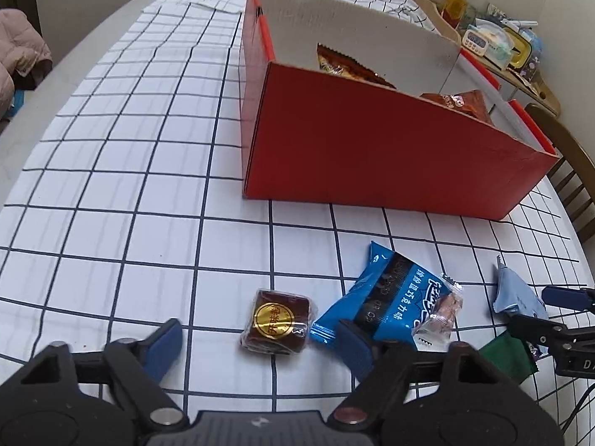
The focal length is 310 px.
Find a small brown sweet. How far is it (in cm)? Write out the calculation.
Position in the image: (277, 328)
Endpoints: (270, 353), (281, 293)
Apparent span = √((281 - 270)² + (353 - 293)²) = 61 px
True span ≈ 3.2 cm
Depth = focal length × true span / apparent span = 310 × 3.2 / 61 = 16.3 cm
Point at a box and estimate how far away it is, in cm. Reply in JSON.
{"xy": [321, 137], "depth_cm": 17.2}
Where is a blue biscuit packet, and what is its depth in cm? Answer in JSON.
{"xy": [393, 296], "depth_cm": 16.7}
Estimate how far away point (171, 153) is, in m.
0.236
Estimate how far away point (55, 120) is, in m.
0.242
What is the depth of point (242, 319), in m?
0.177
